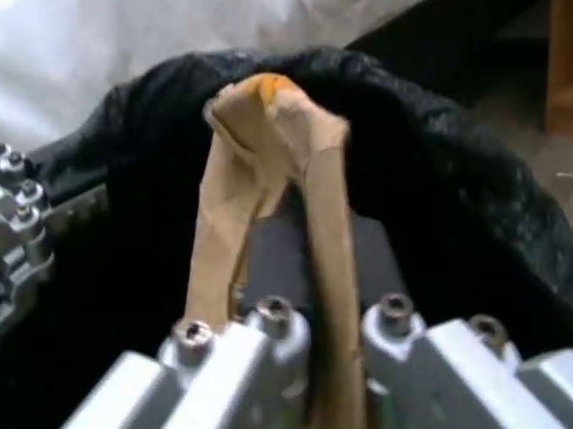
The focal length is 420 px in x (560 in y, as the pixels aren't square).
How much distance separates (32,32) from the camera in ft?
1.273

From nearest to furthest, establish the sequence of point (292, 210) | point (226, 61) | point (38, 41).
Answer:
point (292, 210), point (226, 61), point (38, 41)

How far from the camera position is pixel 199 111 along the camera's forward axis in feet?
0.635

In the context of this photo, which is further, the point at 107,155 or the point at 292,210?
the point at 107,155

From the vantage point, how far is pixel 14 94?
1.252ft

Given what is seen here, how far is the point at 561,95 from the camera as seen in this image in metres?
0.973

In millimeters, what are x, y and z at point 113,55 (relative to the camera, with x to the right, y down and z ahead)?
(-185, -127, 431)

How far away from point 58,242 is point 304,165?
4.98 inches

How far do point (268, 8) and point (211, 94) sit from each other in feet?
1.204

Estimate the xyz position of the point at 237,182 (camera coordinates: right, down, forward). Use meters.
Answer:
(-0.019, -0.009, 0.157)

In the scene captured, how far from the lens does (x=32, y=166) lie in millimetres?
191

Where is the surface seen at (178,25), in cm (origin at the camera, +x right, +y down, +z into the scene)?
(-12.4, -16.3, 46.9)

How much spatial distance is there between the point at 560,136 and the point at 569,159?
9.4 centimetres

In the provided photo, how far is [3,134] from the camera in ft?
1.248

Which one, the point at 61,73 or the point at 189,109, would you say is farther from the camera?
the point at 61,73

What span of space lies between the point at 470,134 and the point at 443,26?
777 mm

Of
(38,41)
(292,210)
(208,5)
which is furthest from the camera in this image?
(208,5)

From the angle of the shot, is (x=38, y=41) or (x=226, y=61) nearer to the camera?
(x=226, y=61)

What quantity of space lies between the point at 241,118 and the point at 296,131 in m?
0.029

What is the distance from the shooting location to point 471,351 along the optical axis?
0.249 feet

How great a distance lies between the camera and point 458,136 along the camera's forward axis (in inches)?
6.08

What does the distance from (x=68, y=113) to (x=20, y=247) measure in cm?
27.9

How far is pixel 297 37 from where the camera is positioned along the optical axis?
0.561m
